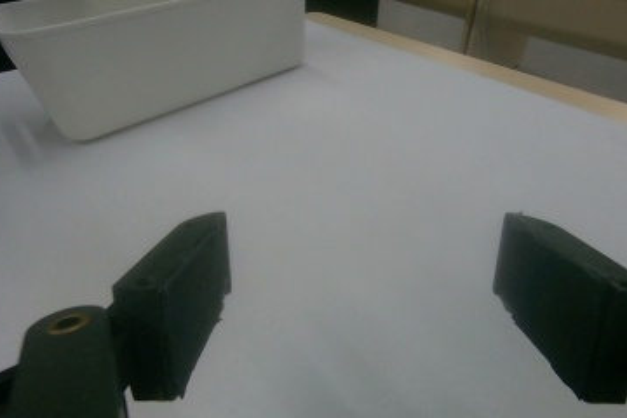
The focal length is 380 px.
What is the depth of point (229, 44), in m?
0.36
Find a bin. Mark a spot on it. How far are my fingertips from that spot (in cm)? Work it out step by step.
Where the fingertips would meet: at (358, 230), depth ≈ 11.2 cm
Bin: at (152, 61), depth ≈ 32.7 cm
Forward = object depth − fingertip depth = 32.7 − 11.2 = 21.5 cm
Right of the fingertips ≈ -16.2 cm
Down from the fingertips ≈ -13.4 cm
Straight-line distance = √(forward² + right² + down²) = √(21.5² + (-16.2)² + (-13.4)²) = 30.1 cm
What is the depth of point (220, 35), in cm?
35.5
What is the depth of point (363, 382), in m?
0.18
